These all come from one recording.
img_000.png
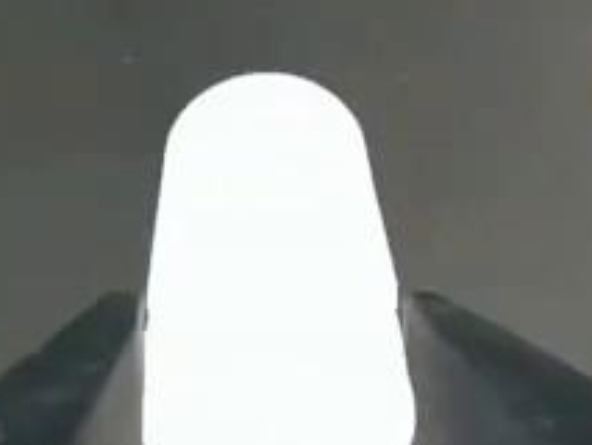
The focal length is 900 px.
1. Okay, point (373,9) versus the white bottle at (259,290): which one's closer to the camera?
The white bottle at (259,290)
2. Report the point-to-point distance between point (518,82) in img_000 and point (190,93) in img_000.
5.4 centimetres
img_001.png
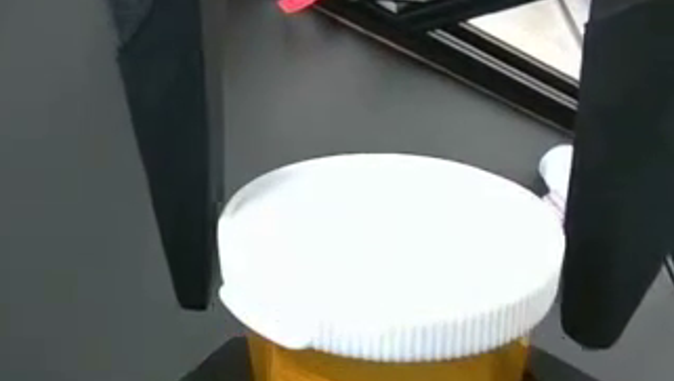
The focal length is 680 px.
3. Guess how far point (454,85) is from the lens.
56.1 centimetres
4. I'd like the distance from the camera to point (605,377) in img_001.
37.6 centimetres
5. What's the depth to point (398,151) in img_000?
16.0 centimetres
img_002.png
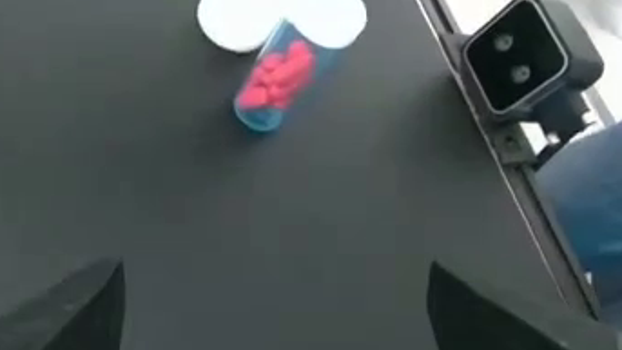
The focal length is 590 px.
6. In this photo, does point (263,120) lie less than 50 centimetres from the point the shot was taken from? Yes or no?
Yes
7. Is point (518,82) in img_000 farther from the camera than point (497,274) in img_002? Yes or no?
No
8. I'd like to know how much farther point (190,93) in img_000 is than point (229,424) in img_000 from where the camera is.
4.9 centimetres
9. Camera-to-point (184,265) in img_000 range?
11.2 centimetres
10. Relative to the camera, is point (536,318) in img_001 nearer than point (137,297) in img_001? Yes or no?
Yes
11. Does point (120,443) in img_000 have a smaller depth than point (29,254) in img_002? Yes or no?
Yes
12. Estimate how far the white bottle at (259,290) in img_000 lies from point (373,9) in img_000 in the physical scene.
5.9 centimetres
